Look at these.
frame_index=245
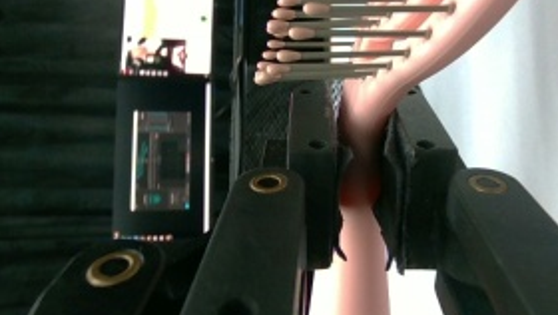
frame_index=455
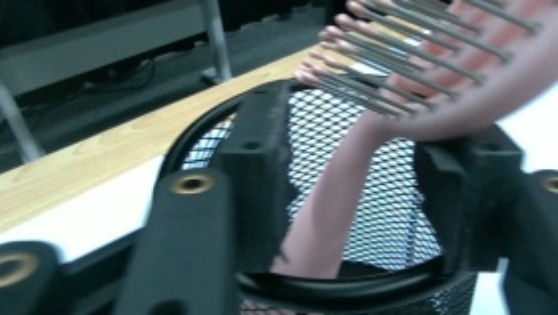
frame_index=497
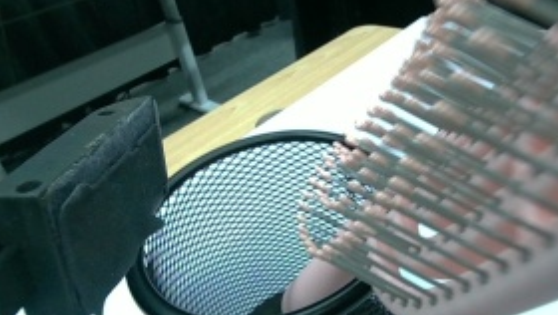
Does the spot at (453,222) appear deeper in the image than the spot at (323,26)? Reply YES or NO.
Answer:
NO
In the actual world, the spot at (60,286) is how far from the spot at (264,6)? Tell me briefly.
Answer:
About 253 cm.
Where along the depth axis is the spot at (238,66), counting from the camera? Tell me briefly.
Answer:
Close to 216 cm.
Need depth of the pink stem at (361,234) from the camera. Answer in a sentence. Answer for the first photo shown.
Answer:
I'd say 10 cm.
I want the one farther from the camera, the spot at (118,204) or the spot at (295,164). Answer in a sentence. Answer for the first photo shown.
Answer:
My answer is the spot at (118,204).
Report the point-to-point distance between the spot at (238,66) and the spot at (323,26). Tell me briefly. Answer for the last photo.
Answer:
About 66 cm.
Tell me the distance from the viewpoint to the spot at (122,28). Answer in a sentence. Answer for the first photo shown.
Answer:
I'd say 171 cm.
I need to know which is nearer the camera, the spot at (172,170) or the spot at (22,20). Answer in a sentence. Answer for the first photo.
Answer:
I'd say the spot at (172,170).
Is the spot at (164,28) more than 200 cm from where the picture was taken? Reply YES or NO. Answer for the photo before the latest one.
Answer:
NO
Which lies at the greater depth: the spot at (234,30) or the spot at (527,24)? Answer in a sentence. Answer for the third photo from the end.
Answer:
That's the spot at (234,30).
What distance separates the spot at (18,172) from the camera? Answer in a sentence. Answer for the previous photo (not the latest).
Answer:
It's about 32 cm away.
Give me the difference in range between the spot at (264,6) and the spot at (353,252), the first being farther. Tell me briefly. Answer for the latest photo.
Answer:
Close to 236 cm.
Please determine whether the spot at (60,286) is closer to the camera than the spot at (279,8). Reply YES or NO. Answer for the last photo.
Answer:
YES
